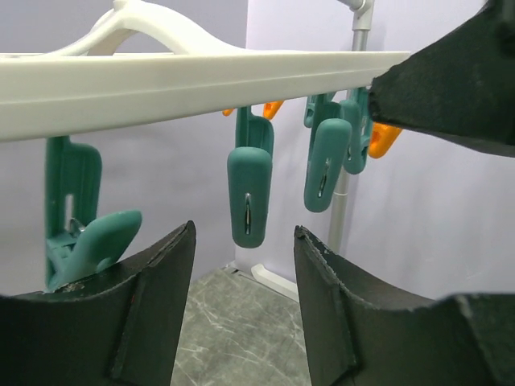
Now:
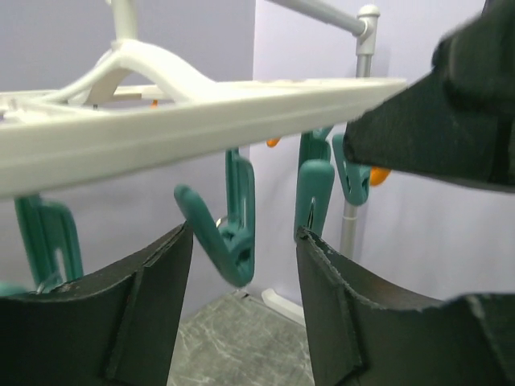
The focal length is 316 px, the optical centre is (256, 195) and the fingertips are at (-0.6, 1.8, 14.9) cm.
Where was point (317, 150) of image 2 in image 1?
[330, 114]
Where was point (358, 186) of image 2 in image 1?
[358, 155]
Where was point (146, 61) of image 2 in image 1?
[152, 22]
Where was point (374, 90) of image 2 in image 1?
[384, 57]
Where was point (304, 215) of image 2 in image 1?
[317, 176]
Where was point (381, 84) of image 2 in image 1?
[390, 53]
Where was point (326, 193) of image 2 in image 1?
[342, 153]
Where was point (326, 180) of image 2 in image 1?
[344, 139]
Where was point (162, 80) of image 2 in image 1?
[171, 40]
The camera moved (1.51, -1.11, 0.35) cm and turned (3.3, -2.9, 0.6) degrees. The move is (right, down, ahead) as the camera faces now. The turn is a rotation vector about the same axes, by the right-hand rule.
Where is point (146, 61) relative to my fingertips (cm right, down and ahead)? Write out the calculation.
Match in image 1: (152, 22)
Lens distortion: small
With the camera's turn undone = (152, 22) rotated by (-3.3, 2.9, -0.6) degrees = (171, 48)
Disparity in x = 171 − 146 = 25 px
Pixels from centre = 171 − 256 = -85 px
Depth = (focal length × move right − pixels from centre × move ahead) / disparity = (316 × 1.51 − (-85) × 0.35) / 25 = (477.16 − (-29.75)) / 25 = 506.91 / 25 = 20.3 cm
Right of the camera ≈ -7.2 cm
Down from the camera ≈ -8.7 cm
Offset = (right, down, depth) − fingertips = (-7.2, -8.7, 20.3) − (-0.6, 1.8, 14.9) = (-6.6, -10.5, 5.4) cm
Between the fingers? no
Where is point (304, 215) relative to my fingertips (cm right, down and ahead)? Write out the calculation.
Match in image 1: (317, 176)
Lens distortion: small
With the camera's turn undone = (317, 176) rotated by (-3.3, 2.9, -0.6) degrees = (334, 193)
Disparity in x = 334 − 304 = 30 px
Pixels from centre = 334 − 256 = 78 px
Depth = (focal length × move right − pixels from centre × move ahead) / disparity = (316 × 1.51 − 78 × 0.35) / 30 = (477.16 − 27.3) / 30 = 449.86 / 30 = 15.0 cm
Right of the camera = (x − centre x) × depth / focal length = (304 − 256) × 15.0 / 316 = 2.3 cm
Down from the camera = (y − centre y) × depth / focal length = (215 − 195) × 15.0 / 316 = 0.9 cm
Offset = (right, down, depth) − fingertips = (2.3, 0.9, 15.0) − (-0.6, 1.8, 14.9) = (2.9, -0.9, 0.1) cm
Between the fingers? maybe
